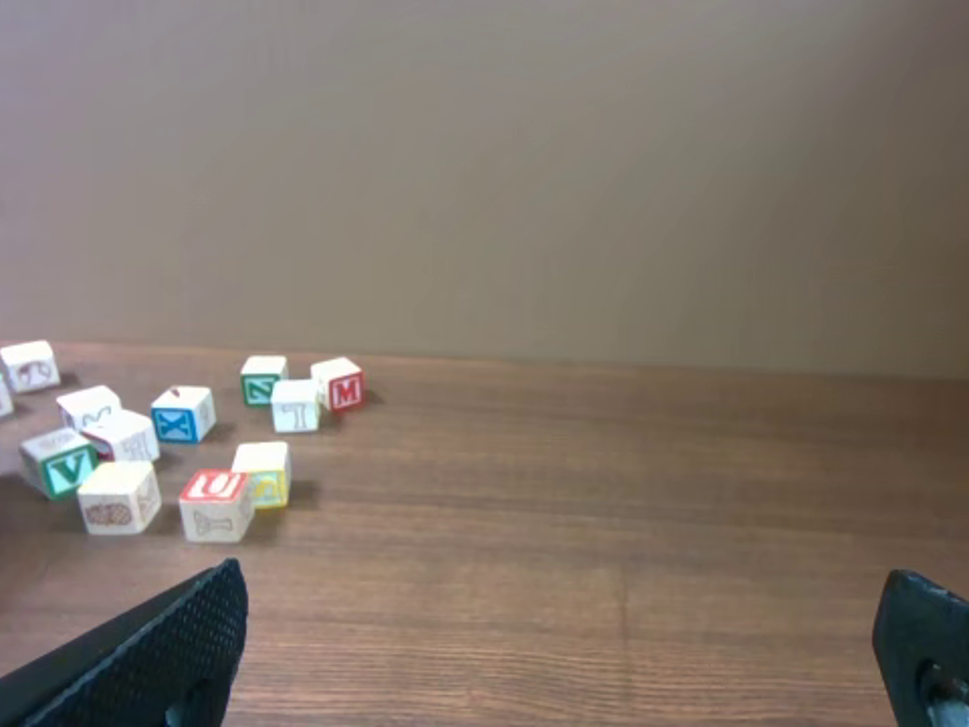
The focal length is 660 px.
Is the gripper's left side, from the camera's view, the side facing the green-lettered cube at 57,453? yes
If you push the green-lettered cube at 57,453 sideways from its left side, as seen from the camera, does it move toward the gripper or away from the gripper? toward the gripper
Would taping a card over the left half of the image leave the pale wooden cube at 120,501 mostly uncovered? no
